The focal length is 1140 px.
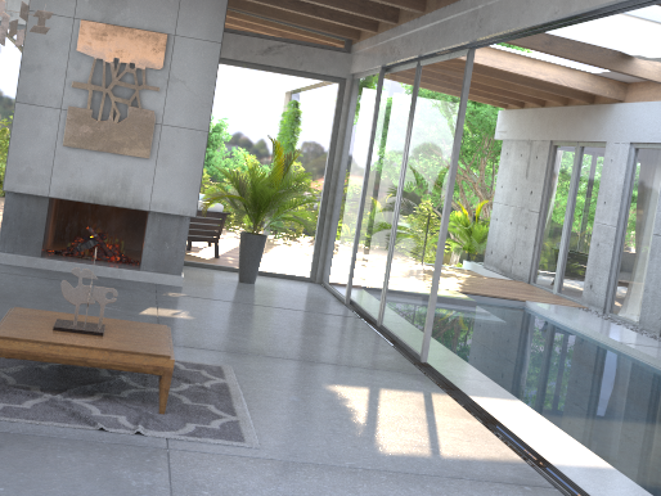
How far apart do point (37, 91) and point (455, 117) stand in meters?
4.74

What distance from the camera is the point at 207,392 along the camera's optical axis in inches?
292

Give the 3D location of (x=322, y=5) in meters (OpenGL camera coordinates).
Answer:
(-0.09, 2.55, -11.91)

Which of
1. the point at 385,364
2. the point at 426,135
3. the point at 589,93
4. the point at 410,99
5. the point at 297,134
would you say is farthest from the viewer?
the point at 589,93

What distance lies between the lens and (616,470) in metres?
6.98

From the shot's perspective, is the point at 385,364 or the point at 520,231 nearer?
the point at 385,364

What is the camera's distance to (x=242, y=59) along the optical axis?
47.2 feet

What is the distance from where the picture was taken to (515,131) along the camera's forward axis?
2116cm

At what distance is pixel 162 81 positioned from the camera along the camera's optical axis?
1221 cm

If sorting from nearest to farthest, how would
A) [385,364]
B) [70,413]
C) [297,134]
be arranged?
[70,413] → [385,364] → [297,134]

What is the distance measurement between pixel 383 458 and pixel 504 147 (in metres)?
15.8

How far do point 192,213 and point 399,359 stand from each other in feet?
11.6

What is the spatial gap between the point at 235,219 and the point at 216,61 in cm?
198

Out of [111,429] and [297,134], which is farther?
[297,134]

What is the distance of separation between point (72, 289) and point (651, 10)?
6.13 m

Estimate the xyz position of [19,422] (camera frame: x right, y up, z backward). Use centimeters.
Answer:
(-163, -91, -606)

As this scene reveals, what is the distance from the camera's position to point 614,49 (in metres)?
13.5

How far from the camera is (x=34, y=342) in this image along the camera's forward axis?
651 cm

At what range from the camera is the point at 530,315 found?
15.4 meters

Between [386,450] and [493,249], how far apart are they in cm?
1517

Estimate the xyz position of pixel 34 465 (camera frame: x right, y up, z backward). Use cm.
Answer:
(-137, -101, -536)

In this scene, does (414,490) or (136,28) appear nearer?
(414,490)

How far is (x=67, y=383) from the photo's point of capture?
23.2 feet
